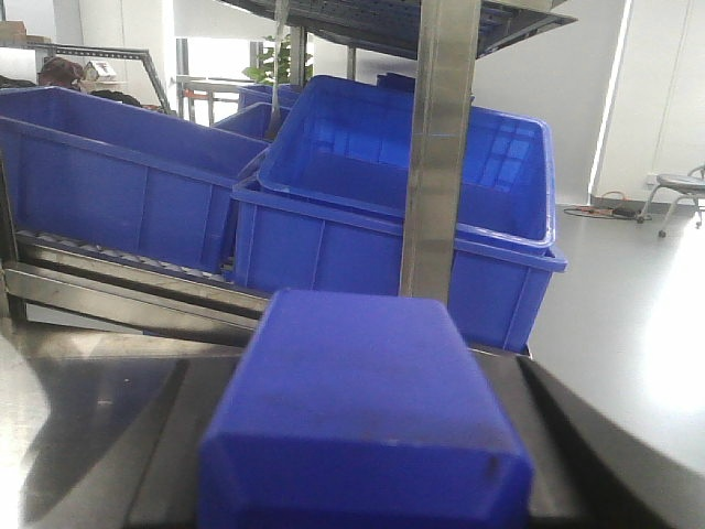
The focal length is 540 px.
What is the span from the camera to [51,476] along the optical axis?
490 millimetres

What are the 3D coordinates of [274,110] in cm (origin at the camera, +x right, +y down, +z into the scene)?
(-20.5, -36.0, 145.5)

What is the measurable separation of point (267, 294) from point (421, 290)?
23.6 centimetres

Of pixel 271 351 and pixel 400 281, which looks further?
pixel 400 281

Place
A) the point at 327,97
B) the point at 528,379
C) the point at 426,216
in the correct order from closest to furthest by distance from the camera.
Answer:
the point at 528,379
the point at 426,216
the point at 327,97

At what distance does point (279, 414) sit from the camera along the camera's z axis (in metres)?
0.071

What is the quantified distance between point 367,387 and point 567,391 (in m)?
0.040

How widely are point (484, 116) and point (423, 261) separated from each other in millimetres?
397

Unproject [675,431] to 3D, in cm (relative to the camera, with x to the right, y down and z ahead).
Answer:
(98.4, 56.5, 166.9)

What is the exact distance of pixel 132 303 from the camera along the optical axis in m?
0.772

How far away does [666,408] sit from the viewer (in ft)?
5.846

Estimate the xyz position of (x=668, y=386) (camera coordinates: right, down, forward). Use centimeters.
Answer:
(110.0, 48.9, 191.1)

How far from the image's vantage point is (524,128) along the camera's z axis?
3.134ft

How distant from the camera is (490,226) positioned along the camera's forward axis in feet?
3.168

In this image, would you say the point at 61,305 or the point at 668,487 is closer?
the point at 668,487

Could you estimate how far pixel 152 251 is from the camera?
0.875 metres

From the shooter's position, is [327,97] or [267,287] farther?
[327,97]

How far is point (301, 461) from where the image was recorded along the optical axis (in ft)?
0.217

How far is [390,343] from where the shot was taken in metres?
0.090

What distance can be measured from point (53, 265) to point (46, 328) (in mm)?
102

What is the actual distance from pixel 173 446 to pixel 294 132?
83.6 cm

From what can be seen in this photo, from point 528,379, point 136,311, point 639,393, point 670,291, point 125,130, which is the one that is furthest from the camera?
point 670,291

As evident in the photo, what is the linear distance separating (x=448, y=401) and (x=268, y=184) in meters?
0.713
